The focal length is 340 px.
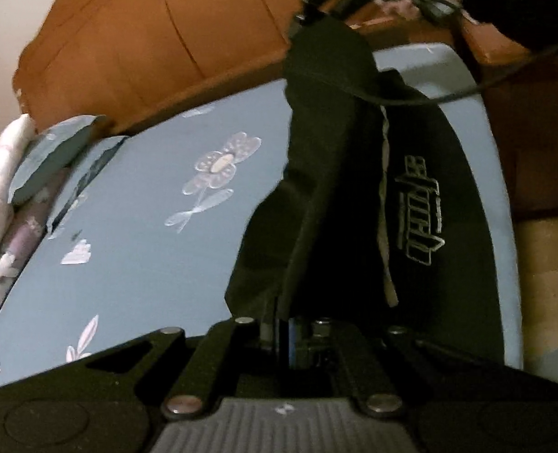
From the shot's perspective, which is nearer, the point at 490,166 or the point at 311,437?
the point at 311,437

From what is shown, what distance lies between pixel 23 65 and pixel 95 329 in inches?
56.33

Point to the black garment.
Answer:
[334,200]

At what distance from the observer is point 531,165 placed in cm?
54.3

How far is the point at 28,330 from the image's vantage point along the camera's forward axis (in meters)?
0.515

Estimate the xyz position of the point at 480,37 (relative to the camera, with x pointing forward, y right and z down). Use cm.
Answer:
(46.5, 36.9, -34.6)

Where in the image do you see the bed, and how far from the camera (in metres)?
[143,236], 0.538 metres

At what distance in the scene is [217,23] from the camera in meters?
0.710

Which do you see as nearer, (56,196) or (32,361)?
(32,361)

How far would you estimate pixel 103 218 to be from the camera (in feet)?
2.235

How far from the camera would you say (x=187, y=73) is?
0.840m

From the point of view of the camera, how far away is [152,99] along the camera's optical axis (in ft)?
3.094

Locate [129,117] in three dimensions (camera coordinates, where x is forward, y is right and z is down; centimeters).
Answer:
(102.6, -51.0, -36.9)

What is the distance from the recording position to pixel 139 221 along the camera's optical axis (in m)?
0.583

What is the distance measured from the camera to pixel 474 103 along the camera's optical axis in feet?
1.310

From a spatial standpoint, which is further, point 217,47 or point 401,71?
point 217,47

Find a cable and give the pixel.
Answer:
[505,77]

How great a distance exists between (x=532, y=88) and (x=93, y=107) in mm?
1297

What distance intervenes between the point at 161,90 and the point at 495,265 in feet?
3.155

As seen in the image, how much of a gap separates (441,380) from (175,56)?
3.134 feet
